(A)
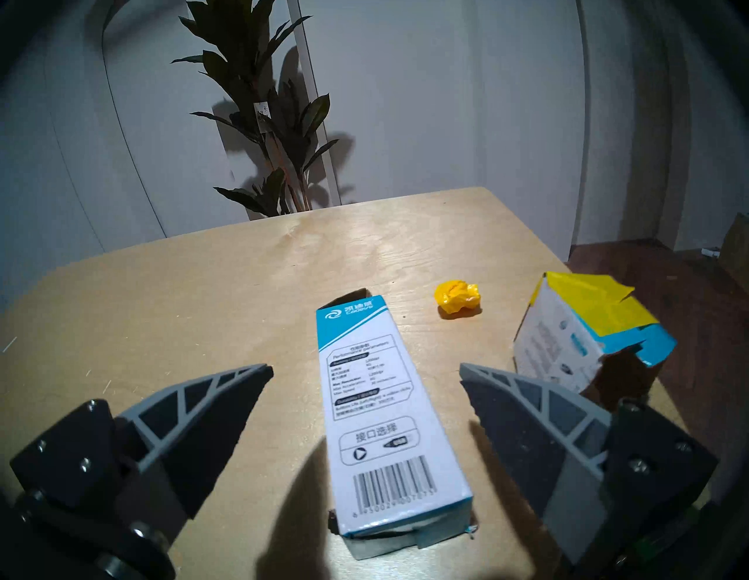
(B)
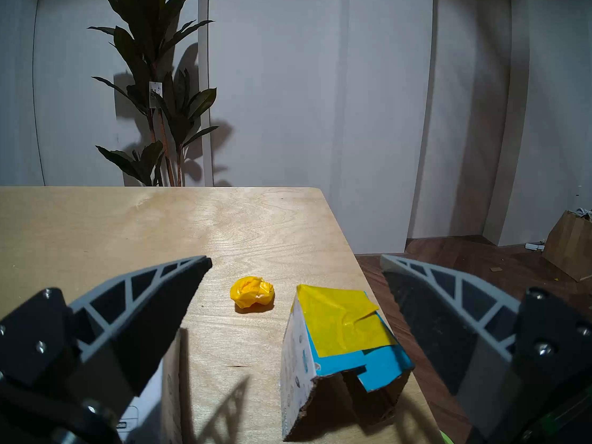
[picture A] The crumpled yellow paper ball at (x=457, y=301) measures 0.033 m across.
